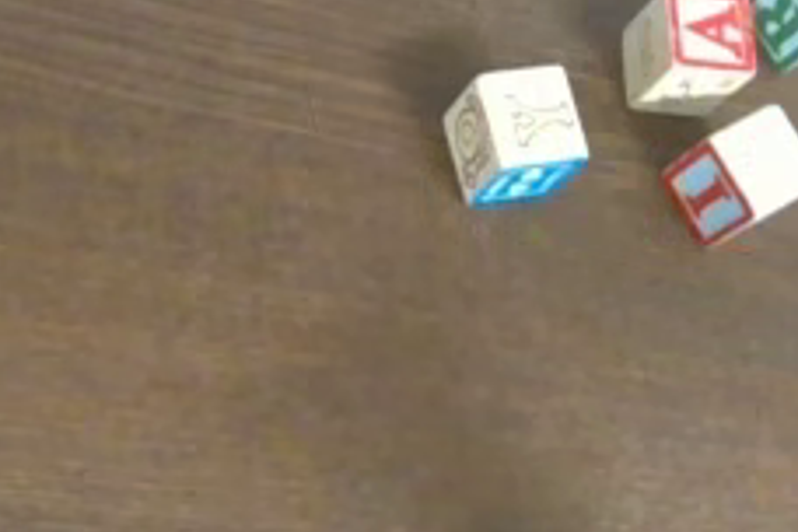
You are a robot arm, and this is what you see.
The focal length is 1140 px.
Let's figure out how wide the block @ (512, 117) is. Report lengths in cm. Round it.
4 cm.

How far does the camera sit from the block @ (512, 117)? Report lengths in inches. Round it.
13 in.

